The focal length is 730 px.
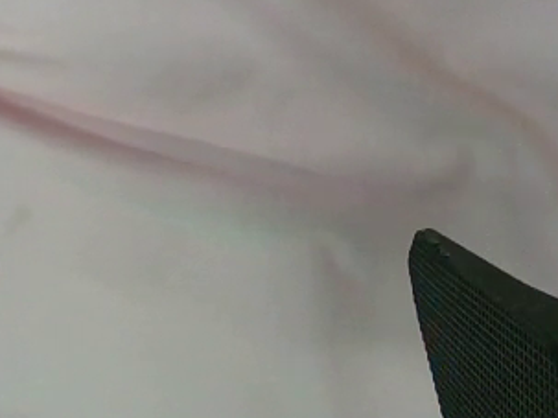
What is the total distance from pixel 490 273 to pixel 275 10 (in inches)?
4.96

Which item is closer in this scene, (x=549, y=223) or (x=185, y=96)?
(x=549, y=223)

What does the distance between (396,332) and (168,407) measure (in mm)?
96

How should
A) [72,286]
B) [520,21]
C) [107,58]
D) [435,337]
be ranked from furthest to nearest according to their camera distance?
[72,286] > [107,58] > [520,21] > [435,337]

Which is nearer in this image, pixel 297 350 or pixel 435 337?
pixel 435 337

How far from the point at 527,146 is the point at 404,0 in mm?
53

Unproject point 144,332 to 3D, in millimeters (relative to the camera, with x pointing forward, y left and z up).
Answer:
(269, 50, -45)

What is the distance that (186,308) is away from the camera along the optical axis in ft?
0.85

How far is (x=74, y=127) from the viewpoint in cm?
25.7

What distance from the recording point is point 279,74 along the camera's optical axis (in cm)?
22.3

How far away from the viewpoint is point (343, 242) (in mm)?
230

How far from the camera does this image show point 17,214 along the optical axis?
279mm

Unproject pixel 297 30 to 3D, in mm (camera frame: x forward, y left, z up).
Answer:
(217, -5, 54)

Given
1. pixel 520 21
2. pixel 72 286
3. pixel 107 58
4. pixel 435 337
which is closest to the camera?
pixel 435 337

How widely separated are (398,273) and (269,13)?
0.09m

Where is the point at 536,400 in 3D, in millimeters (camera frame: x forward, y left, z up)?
(94, -32, -24)

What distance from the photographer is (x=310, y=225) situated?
0.764ft

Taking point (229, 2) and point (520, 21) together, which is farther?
point (229, 2)

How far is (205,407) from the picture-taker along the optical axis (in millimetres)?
268

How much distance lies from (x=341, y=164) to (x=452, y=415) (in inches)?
4.21

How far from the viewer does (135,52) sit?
24.0cm

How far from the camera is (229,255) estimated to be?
24.7 centimetres

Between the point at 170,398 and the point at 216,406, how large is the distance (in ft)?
0.06
